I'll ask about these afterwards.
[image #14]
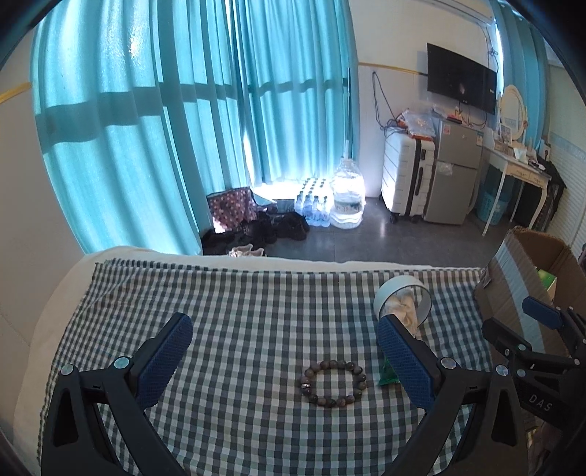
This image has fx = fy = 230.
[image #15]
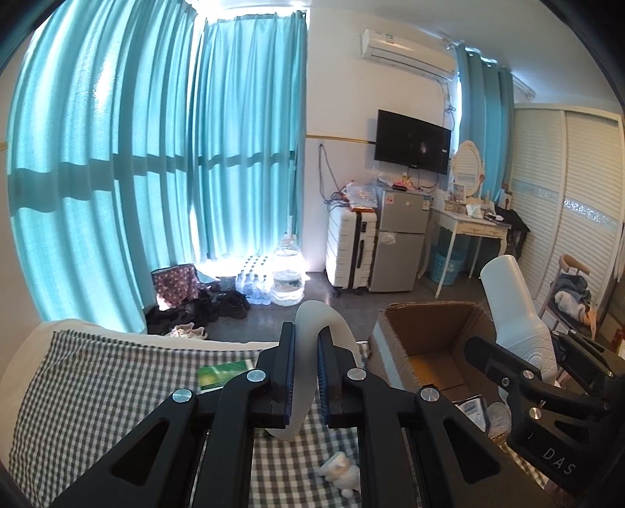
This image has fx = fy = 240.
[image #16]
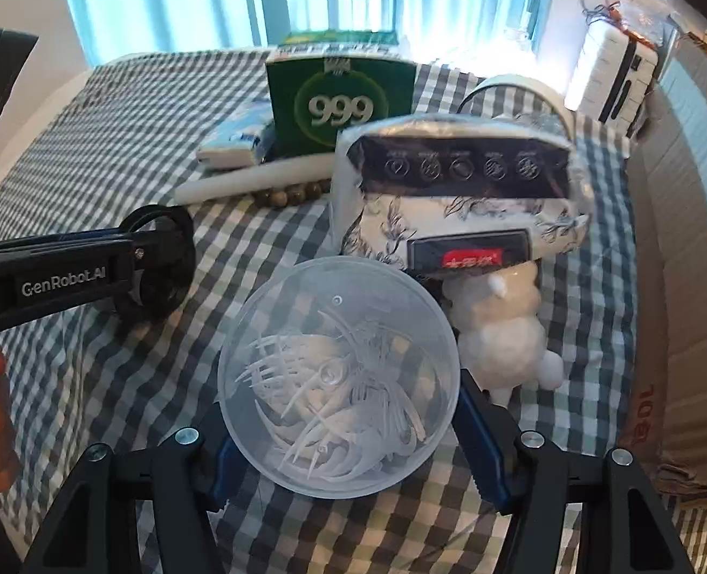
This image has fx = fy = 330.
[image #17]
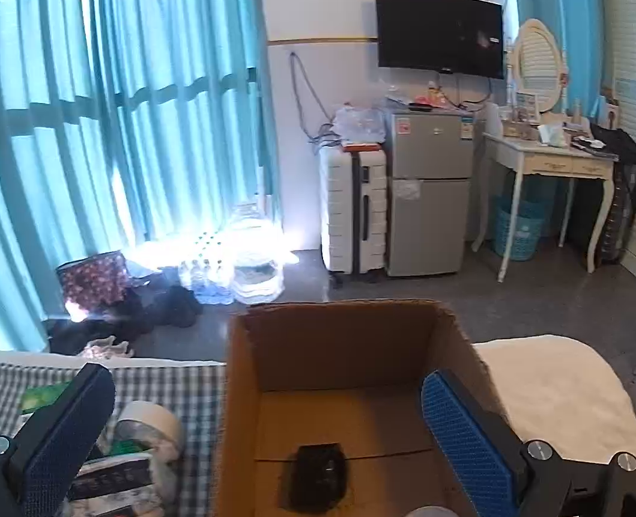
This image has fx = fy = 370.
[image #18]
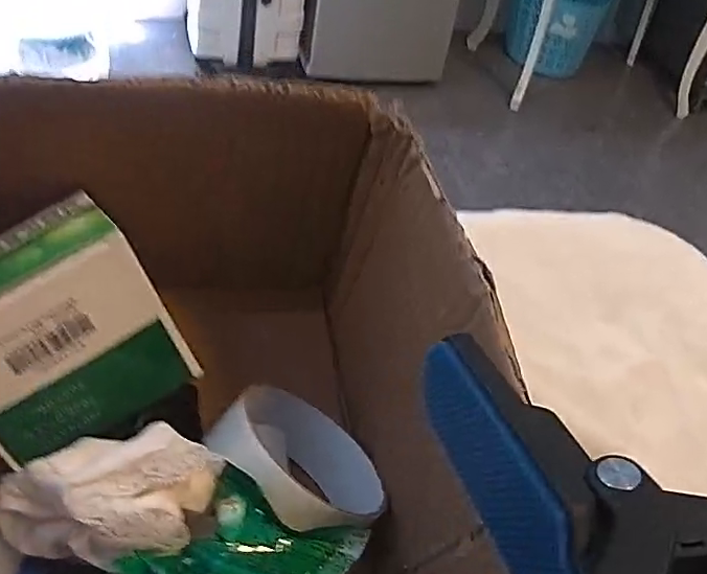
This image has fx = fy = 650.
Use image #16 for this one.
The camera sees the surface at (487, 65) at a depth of 1.08 m.
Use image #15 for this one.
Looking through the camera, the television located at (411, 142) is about 1.63 m away.
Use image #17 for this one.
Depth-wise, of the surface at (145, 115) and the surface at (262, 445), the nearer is the surface at (262, 445).
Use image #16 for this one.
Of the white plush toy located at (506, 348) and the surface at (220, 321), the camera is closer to the white plush toy located at (506, 348).
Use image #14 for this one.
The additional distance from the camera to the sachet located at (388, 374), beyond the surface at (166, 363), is 0.16 m.
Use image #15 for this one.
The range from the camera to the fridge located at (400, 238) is 1.64 m.
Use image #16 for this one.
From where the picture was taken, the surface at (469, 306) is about 0.14 m away.
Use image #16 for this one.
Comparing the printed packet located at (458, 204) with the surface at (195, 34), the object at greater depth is the surface at (195, 34).
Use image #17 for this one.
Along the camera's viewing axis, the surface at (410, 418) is 0.42 m out.
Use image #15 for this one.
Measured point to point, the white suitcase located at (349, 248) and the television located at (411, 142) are 1.06 m apart.
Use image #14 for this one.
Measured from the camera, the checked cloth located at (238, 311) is 0.34 m away.
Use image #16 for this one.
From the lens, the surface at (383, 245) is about 0.14 m away.
